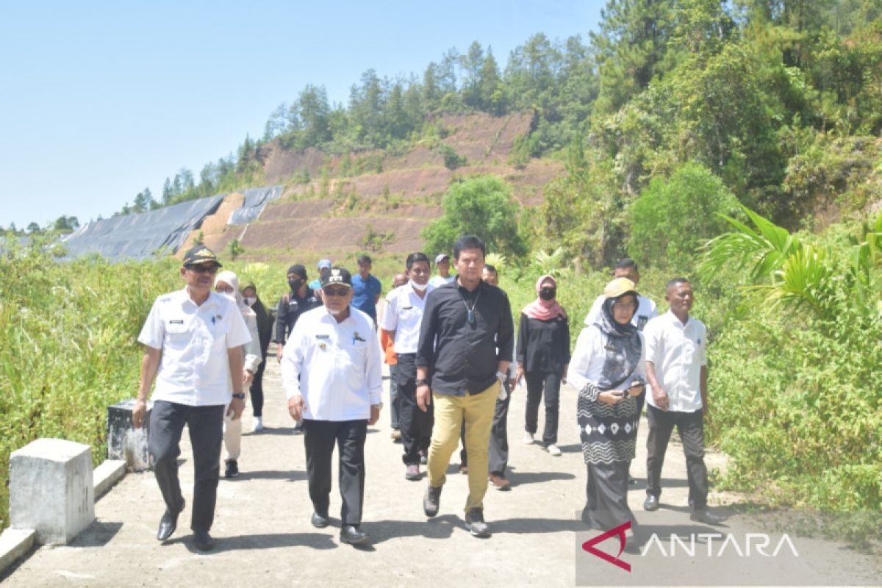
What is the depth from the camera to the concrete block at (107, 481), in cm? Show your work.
Edge pixels: (93, 492), (125, 461)
Physical size across the view ≈ 38.5 cm
Size in the image = √((125 - 93)² + (492 - 461)²) = 45 px
Focal length ≈ 760 px
Distance = focal length × physical size / size in the image = 760 × 38.5 / 45 = 650.2 cm
